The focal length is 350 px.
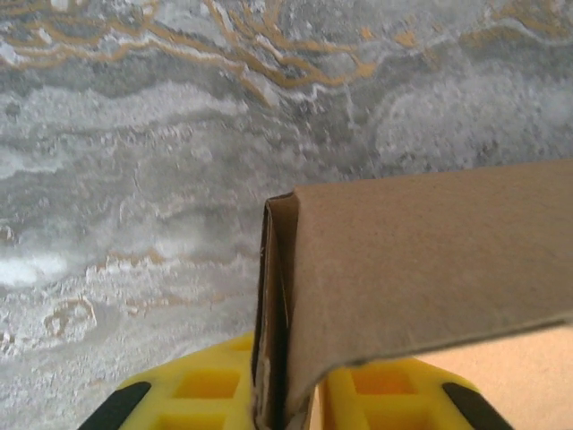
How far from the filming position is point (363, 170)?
124mm

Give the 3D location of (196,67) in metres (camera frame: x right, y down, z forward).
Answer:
(-0.029, -0.046, 0.109)

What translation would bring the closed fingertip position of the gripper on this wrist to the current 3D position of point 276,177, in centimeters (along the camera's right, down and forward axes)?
(-0.6, -4.8, 3.0)

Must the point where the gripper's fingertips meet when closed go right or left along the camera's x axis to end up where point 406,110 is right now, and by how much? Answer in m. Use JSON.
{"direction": "right", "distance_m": 0.037}

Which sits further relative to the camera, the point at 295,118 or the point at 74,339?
the point at 74,339

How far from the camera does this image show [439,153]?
12.3 centimetres

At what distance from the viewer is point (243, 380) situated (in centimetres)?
6.4

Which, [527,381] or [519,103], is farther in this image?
[527,381]

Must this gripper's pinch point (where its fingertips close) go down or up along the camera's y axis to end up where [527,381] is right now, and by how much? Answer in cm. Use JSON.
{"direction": "down", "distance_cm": 3.9}

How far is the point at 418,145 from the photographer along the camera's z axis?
12.2 centimetres

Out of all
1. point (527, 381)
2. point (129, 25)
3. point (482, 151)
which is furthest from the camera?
point (527, 381)

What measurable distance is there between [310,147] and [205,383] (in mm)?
79

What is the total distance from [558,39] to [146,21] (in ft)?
0.427

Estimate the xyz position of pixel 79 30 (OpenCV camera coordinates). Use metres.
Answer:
(-0.063, -0.055, 0.103)

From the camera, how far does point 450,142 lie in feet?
0.401

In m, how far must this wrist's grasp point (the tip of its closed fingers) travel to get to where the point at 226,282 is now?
0.051

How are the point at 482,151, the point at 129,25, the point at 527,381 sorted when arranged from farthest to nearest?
the point at 527,381 → the point at 482,151 → the point at 129,25

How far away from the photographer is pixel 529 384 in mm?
157

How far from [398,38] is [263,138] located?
5.3cm

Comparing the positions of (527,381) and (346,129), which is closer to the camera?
(346,129)

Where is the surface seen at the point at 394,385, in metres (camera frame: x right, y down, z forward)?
(0.020, 0.033, 0.068)

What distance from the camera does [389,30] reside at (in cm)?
10.9

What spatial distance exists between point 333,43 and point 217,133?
4.7 centimetres

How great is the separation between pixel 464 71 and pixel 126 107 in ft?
0.362

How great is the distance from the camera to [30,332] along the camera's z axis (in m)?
0.137

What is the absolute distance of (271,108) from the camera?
11.5 centimetres

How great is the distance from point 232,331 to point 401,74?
0.115 metres
